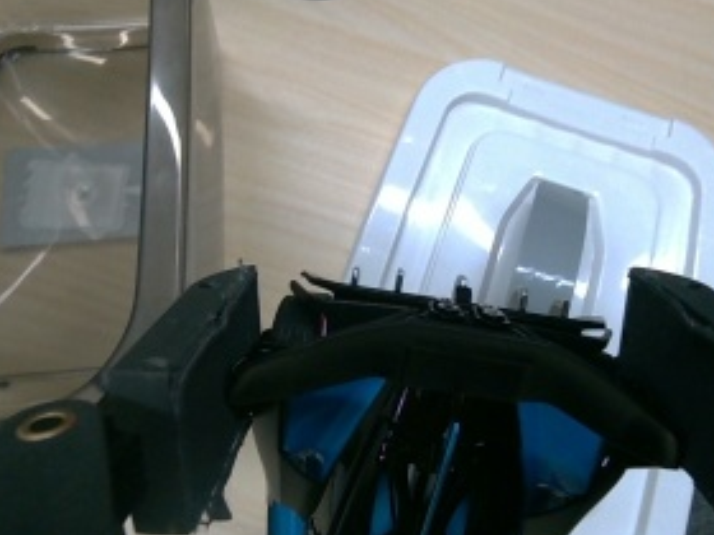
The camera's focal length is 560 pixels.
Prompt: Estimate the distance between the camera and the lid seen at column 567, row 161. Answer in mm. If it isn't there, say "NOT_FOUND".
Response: 273 millimetres

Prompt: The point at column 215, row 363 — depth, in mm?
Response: 76 millimetres

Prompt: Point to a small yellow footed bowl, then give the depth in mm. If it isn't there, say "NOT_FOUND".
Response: NOT_FOUND

